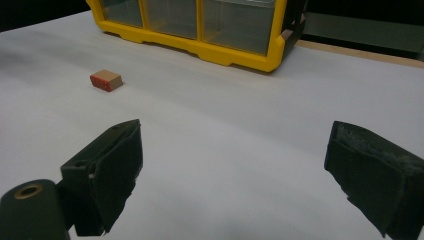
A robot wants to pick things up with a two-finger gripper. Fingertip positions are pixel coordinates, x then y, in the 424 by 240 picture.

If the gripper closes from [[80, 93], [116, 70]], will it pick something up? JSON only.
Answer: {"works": true}

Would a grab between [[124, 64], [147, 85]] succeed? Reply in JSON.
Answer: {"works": false, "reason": "misses"}

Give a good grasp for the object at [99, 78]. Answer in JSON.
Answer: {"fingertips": [[101, 97], [118, 71]]}

